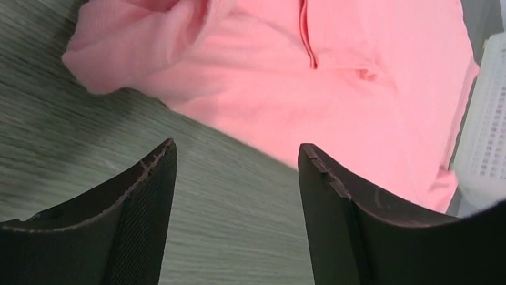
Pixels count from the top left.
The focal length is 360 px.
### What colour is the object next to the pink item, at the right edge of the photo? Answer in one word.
White

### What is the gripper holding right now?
The gripper isn't holding anything; its two black fingers are open and apart.

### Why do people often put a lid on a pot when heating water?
A lid traps heat and steam, so the water boils faster.

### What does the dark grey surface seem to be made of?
Wood, or a wood-look material

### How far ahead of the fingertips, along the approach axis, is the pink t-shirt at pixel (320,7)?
~131 mm

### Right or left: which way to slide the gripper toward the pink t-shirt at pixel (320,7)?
right

